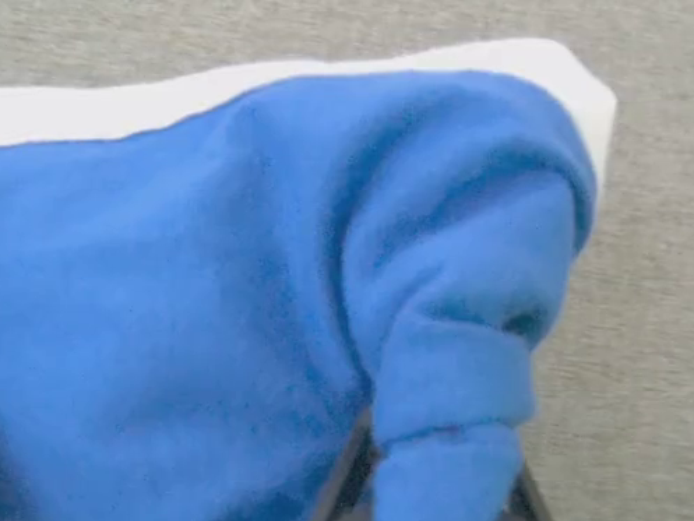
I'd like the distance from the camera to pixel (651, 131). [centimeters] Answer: Roughly 20.6 cm.
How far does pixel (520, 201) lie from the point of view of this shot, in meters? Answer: The depth is 0.098 m.
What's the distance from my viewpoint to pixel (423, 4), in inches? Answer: Around 9.0 in.
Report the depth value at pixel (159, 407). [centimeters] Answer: It's roughly 13.1 cm from the lens.
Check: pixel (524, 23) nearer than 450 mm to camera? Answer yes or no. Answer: yes
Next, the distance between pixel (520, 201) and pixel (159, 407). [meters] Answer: Straight line: 0.077 m.
